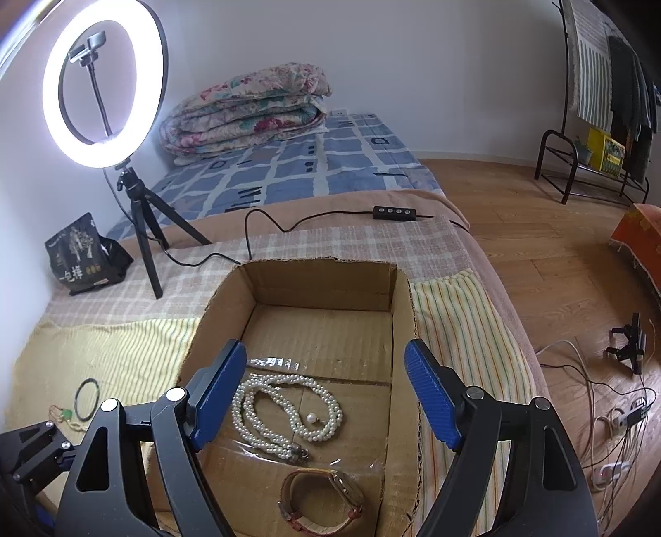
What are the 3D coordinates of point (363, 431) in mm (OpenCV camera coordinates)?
(31, 126, 177)

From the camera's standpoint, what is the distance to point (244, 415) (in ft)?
0.628

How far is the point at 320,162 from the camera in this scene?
0.659 metres

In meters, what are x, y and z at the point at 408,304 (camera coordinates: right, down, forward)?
(0.066, 0.023, 0.192)

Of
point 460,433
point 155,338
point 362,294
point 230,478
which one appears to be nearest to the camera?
point 460,433

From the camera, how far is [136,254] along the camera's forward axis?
438mm

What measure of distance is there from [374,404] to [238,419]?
0.118m

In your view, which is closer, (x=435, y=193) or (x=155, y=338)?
(x=155, y=338)

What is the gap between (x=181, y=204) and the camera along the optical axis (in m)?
0.592

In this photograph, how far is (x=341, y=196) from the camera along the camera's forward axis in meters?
0.456

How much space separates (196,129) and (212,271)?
85.3 cm

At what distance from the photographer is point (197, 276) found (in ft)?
1.148

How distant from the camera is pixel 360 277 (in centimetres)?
23.8

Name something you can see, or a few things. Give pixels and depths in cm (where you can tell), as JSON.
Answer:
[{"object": "tripod", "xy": [132, 184], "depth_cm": 27.9}, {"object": "shallow cardboard box", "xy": [407, 325], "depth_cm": 18.8}, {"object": "small pearl stud earring", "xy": [310, 419], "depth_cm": 18.5}, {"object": "red-strap watch", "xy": [322, 501]}, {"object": "black pouch", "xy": [82, 256]}, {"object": "thin ring bangle", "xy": [87, 398]}]

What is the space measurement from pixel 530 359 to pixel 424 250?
19.8 cm

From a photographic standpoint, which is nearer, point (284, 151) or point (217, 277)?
point (217, 277)

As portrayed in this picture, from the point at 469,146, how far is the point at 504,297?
152.2 cm

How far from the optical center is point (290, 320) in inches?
10.38
